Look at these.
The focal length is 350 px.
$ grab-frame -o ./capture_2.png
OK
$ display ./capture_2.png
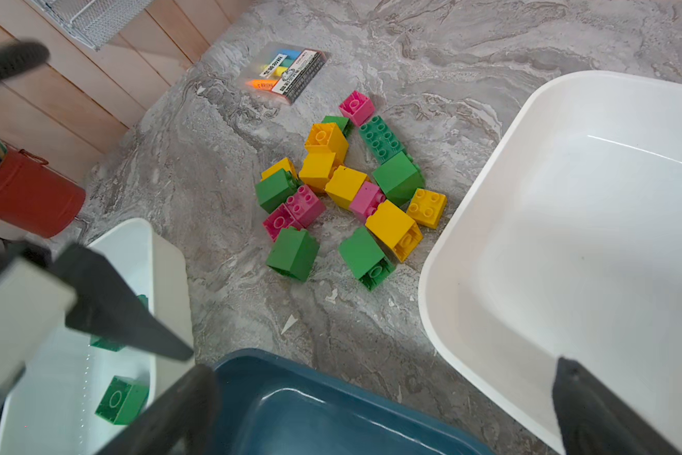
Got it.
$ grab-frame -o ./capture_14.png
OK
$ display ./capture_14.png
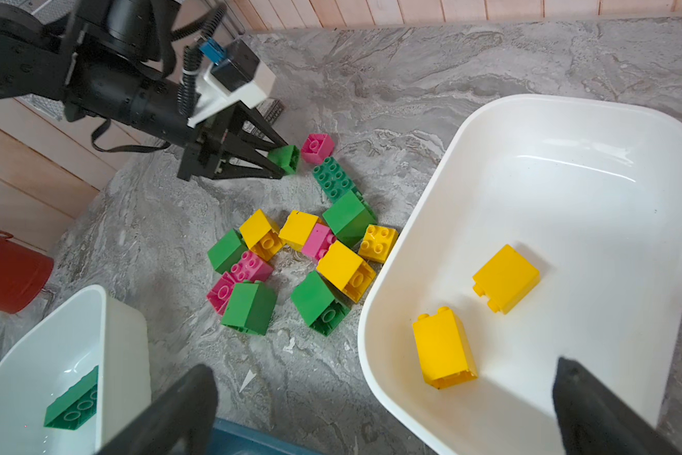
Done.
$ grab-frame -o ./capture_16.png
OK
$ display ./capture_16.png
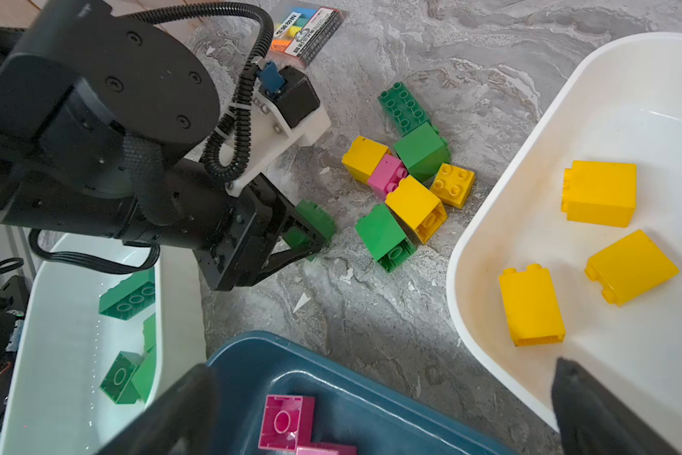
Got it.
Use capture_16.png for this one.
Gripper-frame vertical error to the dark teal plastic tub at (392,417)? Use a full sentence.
To bring the jaws onto the dark teal plastic tub at (392,417) vertically in the wrist view, the gripper should travel 16.2cm down.

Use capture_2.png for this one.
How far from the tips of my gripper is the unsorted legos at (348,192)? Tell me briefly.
Distance from the fingertips to the unsorted legos at (348,192): 26.5cm.

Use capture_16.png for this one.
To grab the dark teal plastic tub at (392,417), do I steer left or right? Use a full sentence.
The dark teal plastic tub at (392,417) is positioned to the gripper's right.

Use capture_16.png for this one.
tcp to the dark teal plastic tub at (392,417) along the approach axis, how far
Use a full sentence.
Only counting the approach direction, the dark teal plastic tub at (392,417) is forward of the fingertip plane by 8.8cm.

